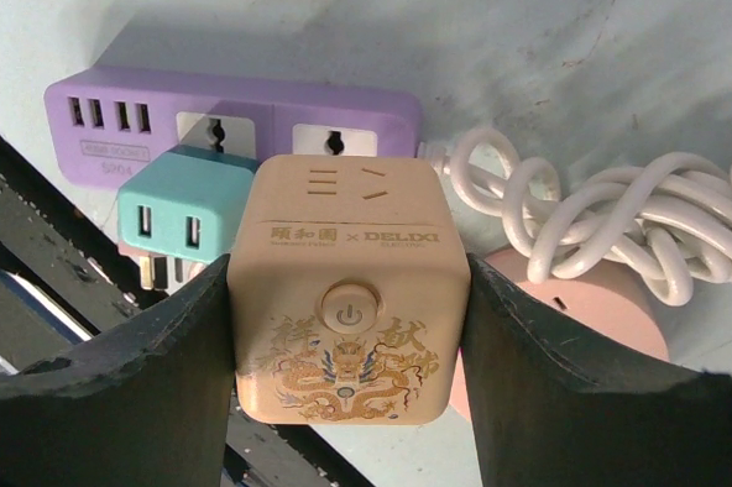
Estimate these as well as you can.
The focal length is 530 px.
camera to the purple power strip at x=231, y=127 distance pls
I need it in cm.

The camera is 21.4 cm from the purple power strip at x=231, y=127.

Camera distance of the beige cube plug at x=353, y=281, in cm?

11.8 cm from the camera.

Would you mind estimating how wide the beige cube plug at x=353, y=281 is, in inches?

The beige cube plug at x=353, y=281: about 2.1 in.

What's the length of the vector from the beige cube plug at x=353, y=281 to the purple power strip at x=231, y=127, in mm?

~117 mm

